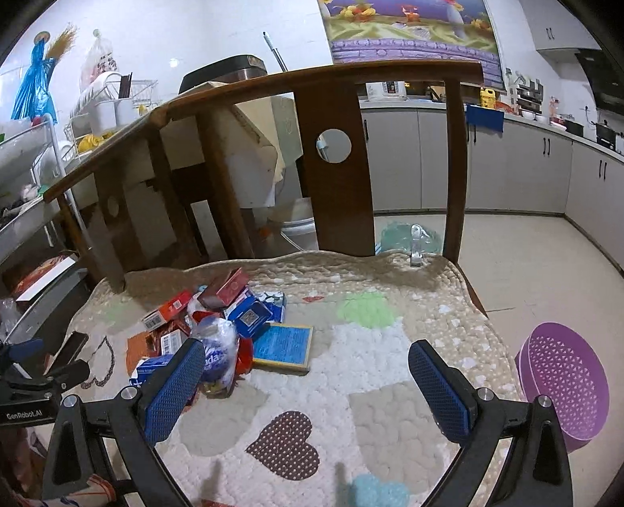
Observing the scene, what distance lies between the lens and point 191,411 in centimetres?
22.9

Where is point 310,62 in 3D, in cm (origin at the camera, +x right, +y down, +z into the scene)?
(-0.2, -154.4, 154.3)

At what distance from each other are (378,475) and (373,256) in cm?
32.8

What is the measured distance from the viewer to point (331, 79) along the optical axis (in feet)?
0.94

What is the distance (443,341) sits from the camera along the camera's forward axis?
0.27 metres

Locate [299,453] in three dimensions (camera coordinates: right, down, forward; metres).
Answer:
(-0.011, 0.197, 0.184)

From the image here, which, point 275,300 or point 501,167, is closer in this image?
point 275,300

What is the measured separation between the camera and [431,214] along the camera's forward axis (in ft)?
5.04

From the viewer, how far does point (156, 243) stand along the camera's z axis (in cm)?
43.6

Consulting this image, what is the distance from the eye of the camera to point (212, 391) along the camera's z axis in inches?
10.00

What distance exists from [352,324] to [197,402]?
23.5 cm

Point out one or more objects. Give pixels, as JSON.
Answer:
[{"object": "purple basket", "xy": [567, 393]}]

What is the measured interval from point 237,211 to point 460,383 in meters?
0.38

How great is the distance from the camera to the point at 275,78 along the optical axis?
0.28 m

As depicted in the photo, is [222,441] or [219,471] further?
[222,441]

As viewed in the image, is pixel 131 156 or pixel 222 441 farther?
pixel 131 156

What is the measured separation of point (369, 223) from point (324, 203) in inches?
2.99

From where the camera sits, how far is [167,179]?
0.33 metres
